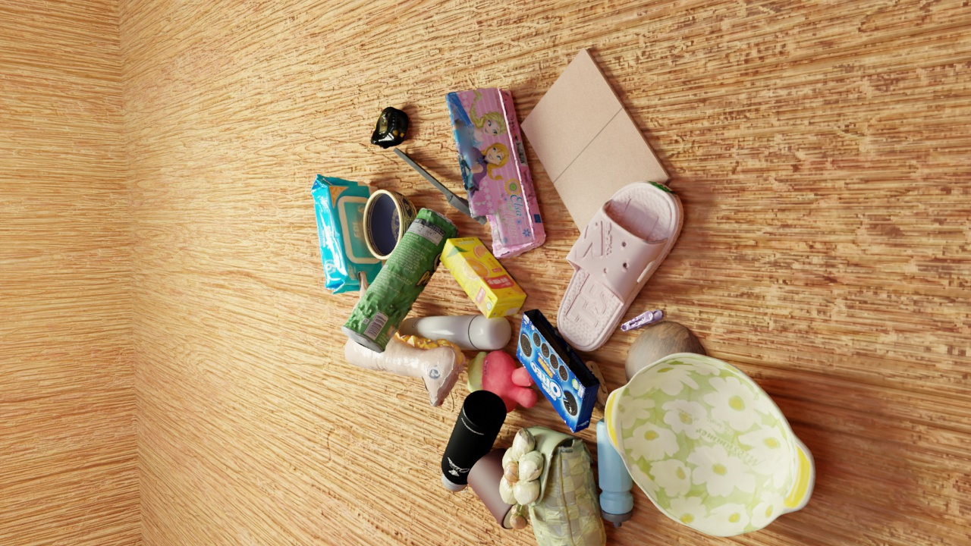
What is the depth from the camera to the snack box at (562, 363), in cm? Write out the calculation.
Edges: (521, 323), (591, 416)
Real span parallel to the image plane ≈ 14.9 cm
Span in the image = √((591 - 521)² + (416 - 323)²) = 116 px
Focal length ≈ 700 px
Depth = focal length × real span / span in the image = 700 × 14.9 / 116 = 89.9 cm
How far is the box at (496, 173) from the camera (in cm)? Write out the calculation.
Edges: (474, 89), (514, 256)
Real span parallel to the image plane ≈ 23.3 cm
Span in the image = √((514 - 474)² + (256 - 89)²) = 172 px
Depth = focal length × real span / span in the image = 700 × 23.3 / 172 = 94.8 cm
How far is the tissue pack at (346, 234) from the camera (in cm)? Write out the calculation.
Edges: (338, 178), (356, 291)
Real span parallel to the image plane ≈ 19.8 cm
Span in the image = √((356 - 338)² + (291 - 178)²) = 114 px
Depth = focal length × real span / span in the image = 700 × 19.8 / 114 = 121.6 cm
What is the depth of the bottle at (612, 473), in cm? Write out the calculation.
Edges: (603, 419), (610, 522)
Real span parallel to the image plane ≈ 12.4 cm
Span in the image = √((610 - 603)² + (522 - 419)²) = 103 px
Depth = focal length × real span / span in the image = 700 × 12.4 / 103 = 84.3 cm
